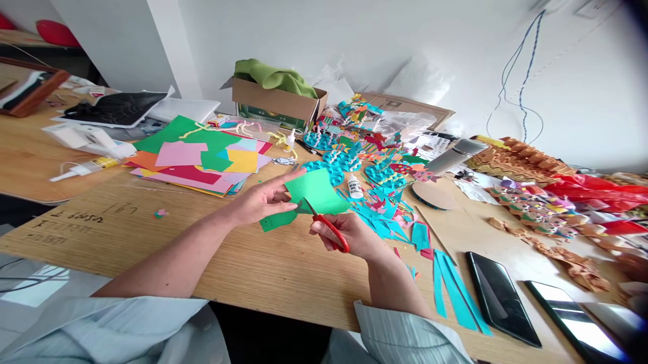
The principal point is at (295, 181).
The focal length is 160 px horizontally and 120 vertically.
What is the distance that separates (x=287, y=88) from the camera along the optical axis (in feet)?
1.751

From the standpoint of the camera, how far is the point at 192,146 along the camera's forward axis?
0.456 meters

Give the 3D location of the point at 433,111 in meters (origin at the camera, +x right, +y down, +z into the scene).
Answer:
(0.647, -0.436, 0.743)

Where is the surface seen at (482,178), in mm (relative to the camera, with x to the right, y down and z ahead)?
(846, -14, 720)

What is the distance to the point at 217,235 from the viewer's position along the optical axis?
22.0 centimetres

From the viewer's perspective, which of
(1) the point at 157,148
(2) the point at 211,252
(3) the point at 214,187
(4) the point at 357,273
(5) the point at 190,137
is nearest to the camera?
(2) the point at 211,252

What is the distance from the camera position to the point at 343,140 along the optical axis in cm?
50.7

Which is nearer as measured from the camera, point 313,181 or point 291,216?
point 291,216

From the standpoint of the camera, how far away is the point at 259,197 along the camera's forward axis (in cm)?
23.6

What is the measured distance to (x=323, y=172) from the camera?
340 millimetres

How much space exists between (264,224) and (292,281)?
0.131 m

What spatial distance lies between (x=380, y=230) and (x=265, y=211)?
30.1 cm

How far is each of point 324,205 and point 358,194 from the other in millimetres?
188

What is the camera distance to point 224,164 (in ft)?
1.401

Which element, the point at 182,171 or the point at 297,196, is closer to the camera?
the point at 297,196

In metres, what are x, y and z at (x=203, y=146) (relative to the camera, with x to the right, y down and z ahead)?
(-0.272, -0.136, 0.464)

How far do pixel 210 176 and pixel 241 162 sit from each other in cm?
9.6

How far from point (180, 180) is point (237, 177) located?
122 mm

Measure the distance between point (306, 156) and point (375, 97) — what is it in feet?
2.174

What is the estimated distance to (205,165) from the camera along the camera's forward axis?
412mm

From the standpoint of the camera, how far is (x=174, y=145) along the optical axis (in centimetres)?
44.2

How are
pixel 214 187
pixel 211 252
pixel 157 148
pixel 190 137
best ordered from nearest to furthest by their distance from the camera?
pixel 211 252
pixel 214 187
pixel 157 148
pixel 190 137
